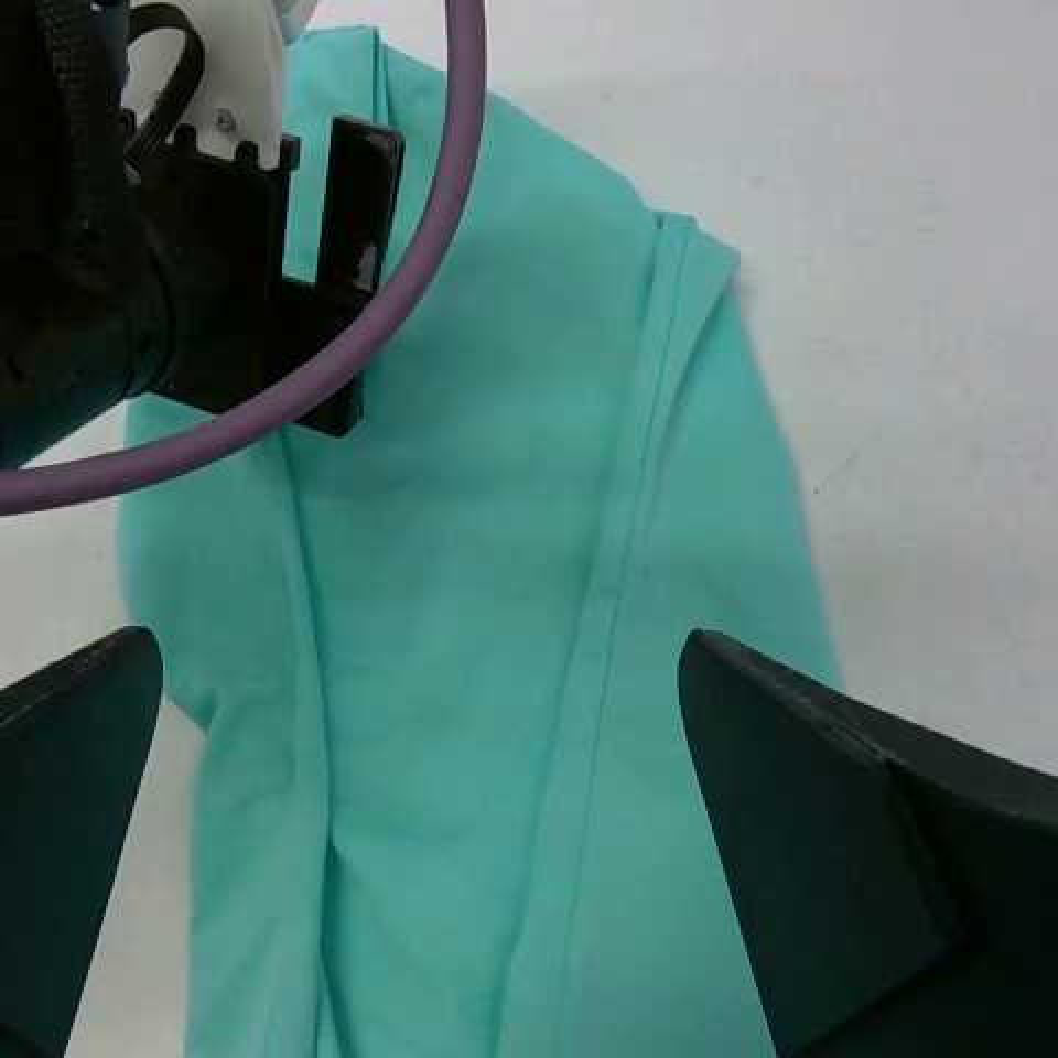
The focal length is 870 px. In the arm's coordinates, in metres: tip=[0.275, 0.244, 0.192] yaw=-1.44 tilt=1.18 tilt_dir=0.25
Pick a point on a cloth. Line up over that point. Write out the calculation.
Cloth: at (419, 618)
Going straight down, the gripper lands at: (548, 720)
Gap right in the image: about -0.050 m
Gap up in the image: about 0.041 m
Image right, in the arm's axes = (cos(yaw), sin(yaw)) = (cos(-1.44), sin(-1.44)) = (0.130, -0.991)
Image up, in the arm's axes = (-sin(yaw), cos(yaw)) = (0.991, 0.130)
Move = gap right * image right + gap up * image up = -0.050 * (0.130, -0.991) + 0.041 * (0.991, 0.130) = (0.034, 0.055) m
Goal = tip + move = (0.275, 0.244) + (0.034, 0.055) = (0.309, 0.299) m
Length of the move = sqrt(0.034^2 + 0.055^2) = 0.065 m
Lined up already (within 0.02 m)? 0.065 >= 0.02, so no
